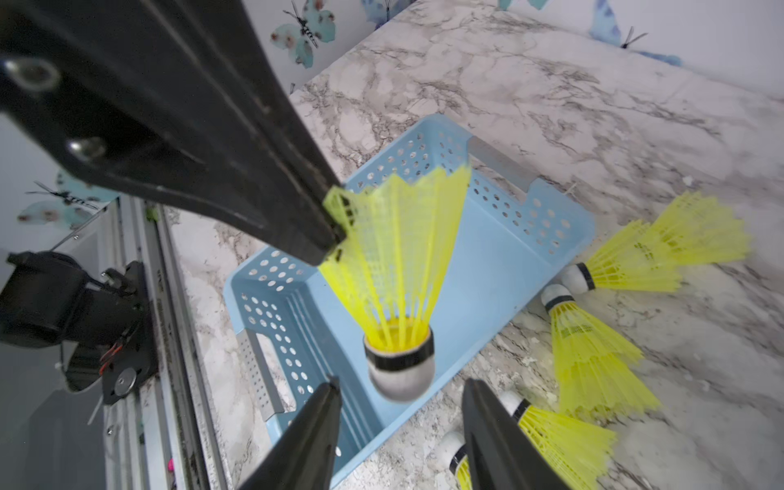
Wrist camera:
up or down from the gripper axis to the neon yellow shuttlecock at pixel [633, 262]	down
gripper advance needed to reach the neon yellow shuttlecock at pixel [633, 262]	14.9 cm
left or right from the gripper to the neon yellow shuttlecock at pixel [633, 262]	right
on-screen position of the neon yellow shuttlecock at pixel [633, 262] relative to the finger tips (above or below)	above
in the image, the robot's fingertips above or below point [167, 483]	above
